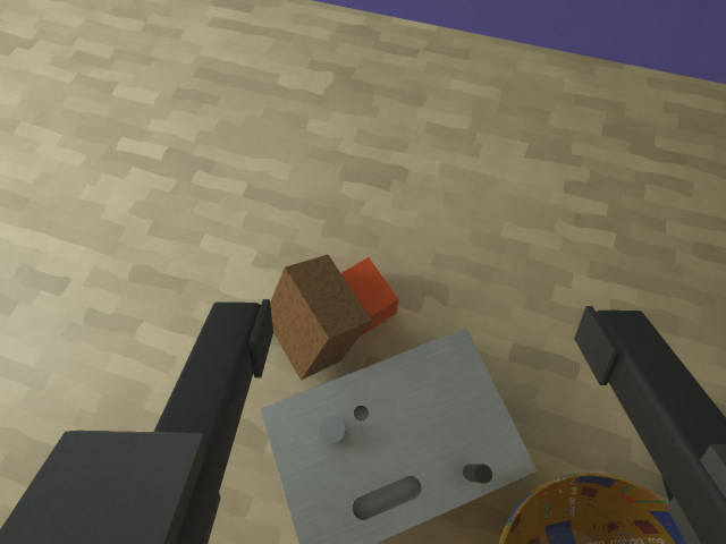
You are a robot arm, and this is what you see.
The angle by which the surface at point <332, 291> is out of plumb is 62°.
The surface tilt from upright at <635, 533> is 36°.
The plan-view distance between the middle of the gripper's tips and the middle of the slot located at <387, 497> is 5.5cm.
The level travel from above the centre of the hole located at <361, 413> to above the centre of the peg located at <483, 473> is 9.5cm.
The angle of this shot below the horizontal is 67°.
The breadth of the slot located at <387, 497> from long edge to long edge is 1.6cm.
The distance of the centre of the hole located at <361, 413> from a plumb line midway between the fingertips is 2.5cm.
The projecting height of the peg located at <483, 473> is 4.5cm.
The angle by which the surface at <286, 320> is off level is 62°.
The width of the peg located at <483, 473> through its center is 1.2cm.
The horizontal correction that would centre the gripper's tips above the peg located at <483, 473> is 7.1cm.
